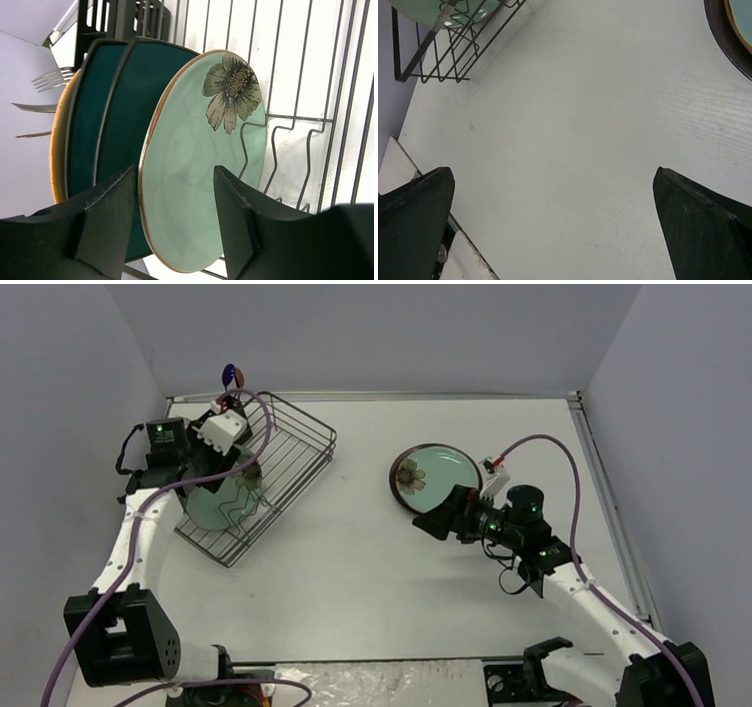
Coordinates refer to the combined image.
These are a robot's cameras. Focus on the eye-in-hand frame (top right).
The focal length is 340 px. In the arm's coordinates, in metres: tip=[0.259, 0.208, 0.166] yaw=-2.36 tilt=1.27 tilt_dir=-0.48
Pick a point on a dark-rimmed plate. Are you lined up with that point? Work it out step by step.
Dark-rimmed plate: at (725, 34)
Where the gripper would land if lowered straight down: (703, 196)
Error right in the picture ≈ 0.043 m
Error up in the picture ≈ 0.108 m
Picture right, in the arm's axes = (cos(yaw), sin(yaw)) = (cos(-2.36), sin(-2.36)) = (-0.710, -0.704)
Picture up, in the arm's axes = (-sin(yaw), cos(yaw)) = (0.704, -0.710)
Move = error right × picture right + error up × picture up = 0.043 × (-0.710, -0.704) + 0.108 × (0.704, -0.710) = (0.046, -0.107) m
New position = tip + move = (0.259, 0.208) + (0.046, -0.107) = (0.305, 0.101) m
Length of the move = √(0.046² + (-0.107)²) = 0.116 m
Lined up (within 0.02 m)? 0.116 ≥ 0.02, so no
